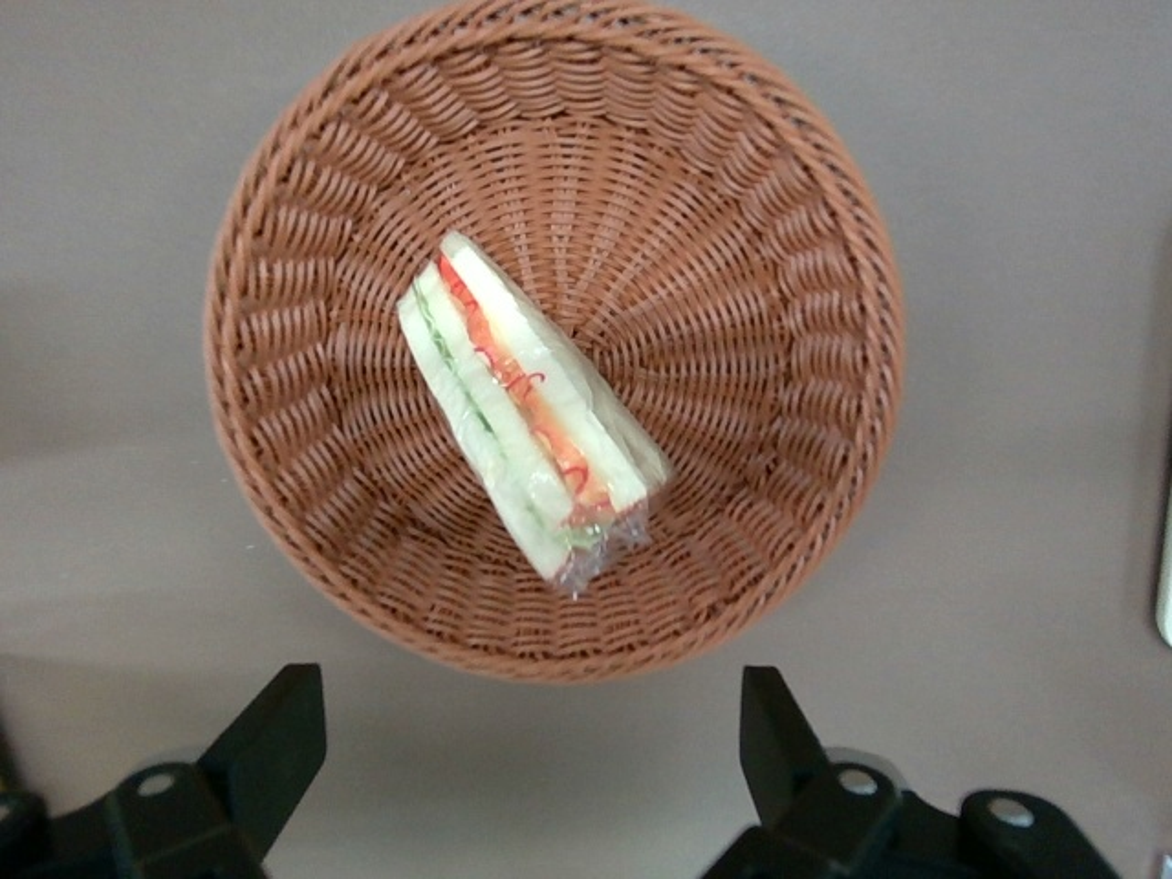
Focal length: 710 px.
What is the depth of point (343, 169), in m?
0.294
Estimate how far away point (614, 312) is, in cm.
33.2
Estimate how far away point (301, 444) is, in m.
0.329
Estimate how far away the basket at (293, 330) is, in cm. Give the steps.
Real size ≈ 28.7 cm
Edges: (206, 341), (901, 341)
Apparent size = 901 − 206 = 695 px
Depth = focal length × real size / apparent size = 710 × 28.7 / 695 = 29.3 cm
